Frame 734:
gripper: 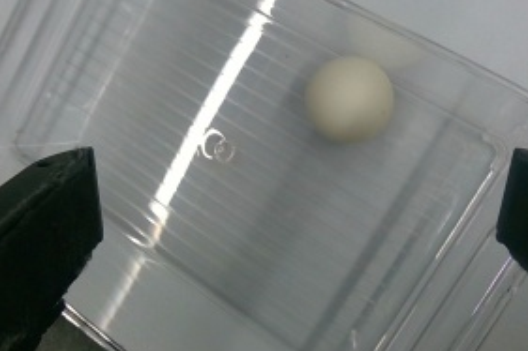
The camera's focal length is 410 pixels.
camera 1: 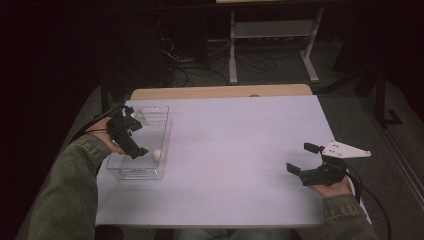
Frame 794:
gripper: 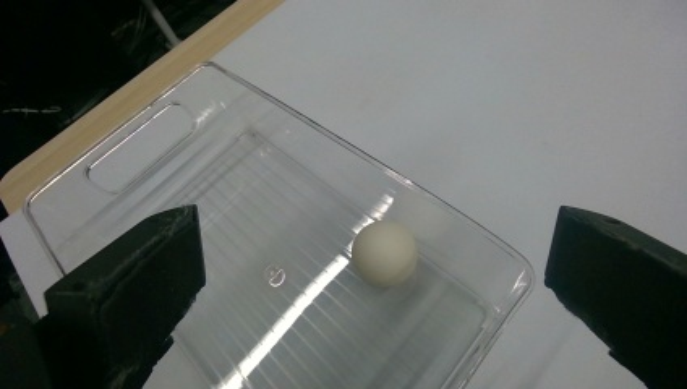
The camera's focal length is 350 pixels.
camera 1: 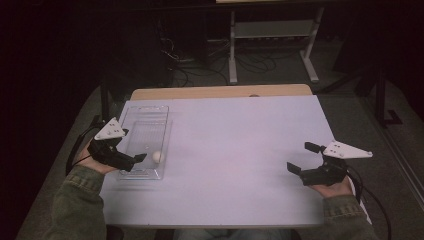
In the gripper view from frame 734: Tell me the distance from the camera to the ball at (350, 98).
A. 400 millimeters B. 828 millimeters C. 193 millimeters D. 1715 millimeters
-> C.
